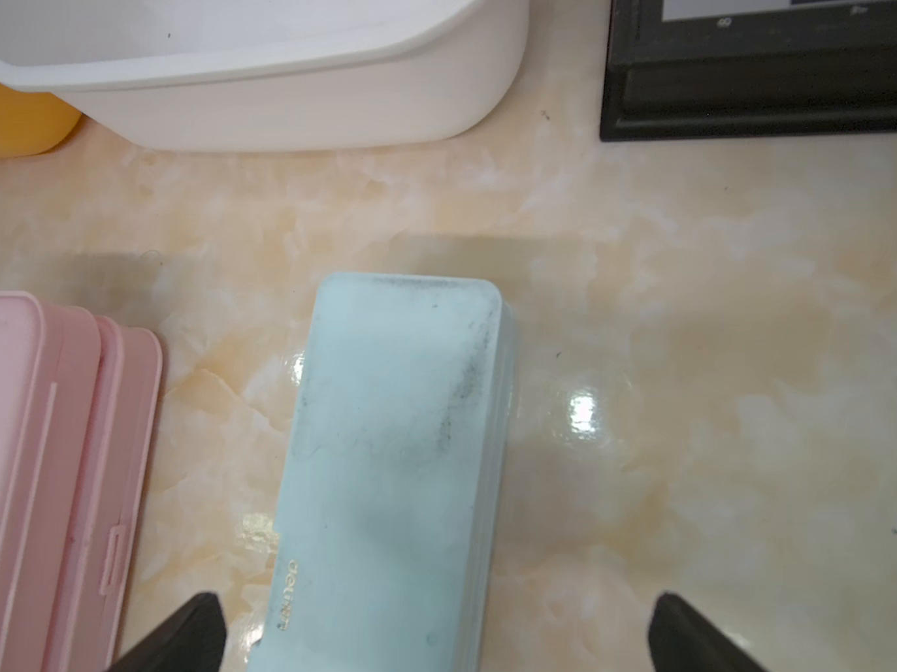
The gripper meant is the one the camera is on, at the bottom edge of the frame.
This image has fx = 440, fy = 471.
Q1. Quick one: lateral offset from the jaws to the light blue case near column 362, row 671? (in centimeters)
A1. left: 2.2 centimeters

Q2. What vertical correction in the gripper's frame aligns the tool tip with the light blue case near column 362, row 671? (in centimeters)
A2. down: 3.8 centimeters

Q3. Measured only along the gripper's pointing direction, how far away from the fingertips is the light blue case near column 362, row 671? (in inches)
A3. around 0.6 inches

